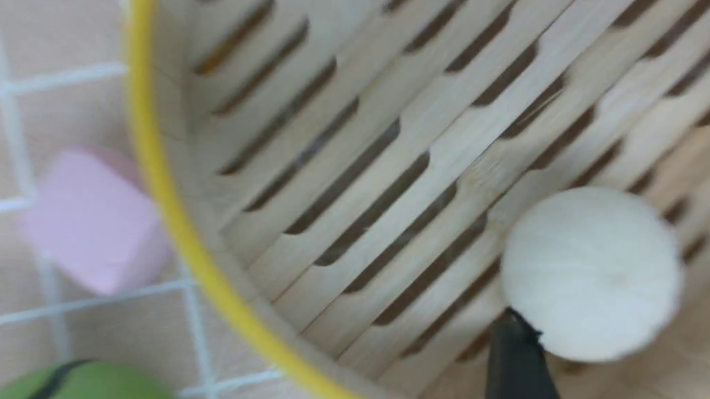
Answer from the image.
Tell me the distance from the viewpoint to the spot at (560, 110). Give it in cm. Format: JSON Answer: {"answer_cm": 19.7}
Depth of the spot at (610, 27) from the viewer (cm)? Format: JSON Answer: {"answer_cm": 19.6}
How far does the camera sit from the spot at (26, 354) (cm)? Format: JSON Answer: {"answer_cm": 22.9}
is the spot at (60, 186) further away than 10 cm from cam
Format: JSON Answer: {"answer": true}
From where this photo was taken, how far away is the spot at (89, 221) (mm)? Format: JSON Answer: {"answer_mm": 192}
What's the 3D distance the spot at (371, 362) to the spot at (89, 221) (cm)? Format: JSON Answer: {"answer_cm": 9.8}
